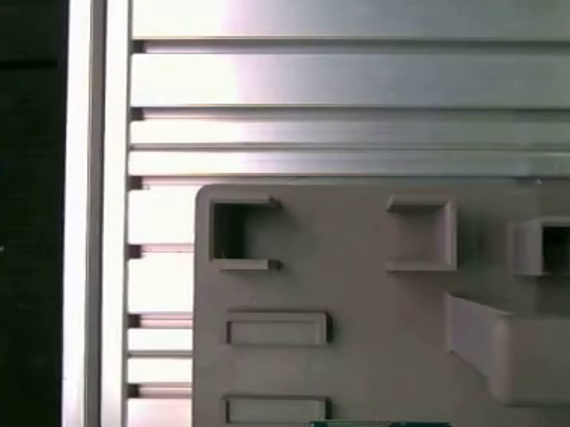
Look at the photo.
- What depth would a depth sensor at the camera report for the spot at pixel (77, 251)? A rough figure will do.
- around 357 mm
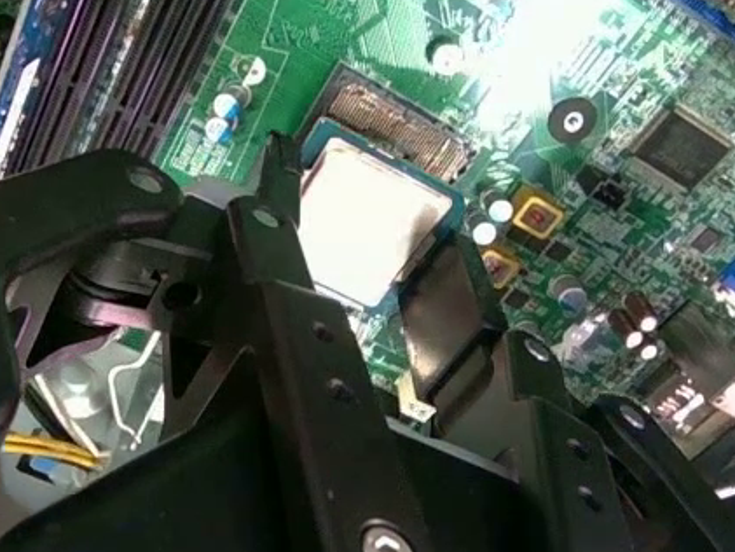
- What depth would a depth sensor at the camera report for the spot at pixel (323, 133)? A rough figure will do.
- around 144 mm
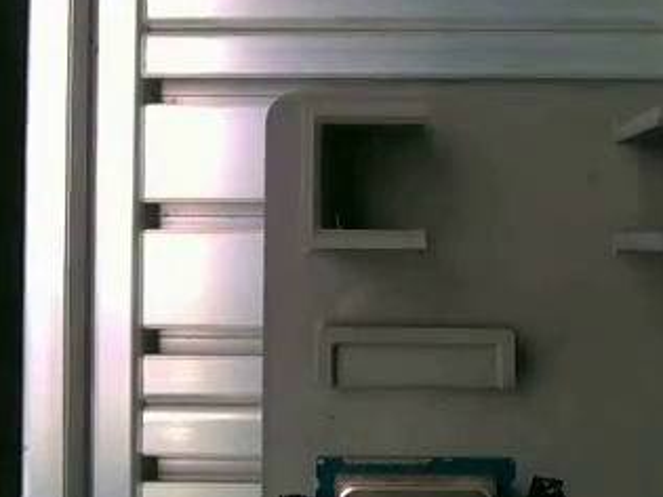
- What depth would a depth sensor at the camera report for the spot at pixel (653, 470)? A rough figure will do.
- around 256 mm
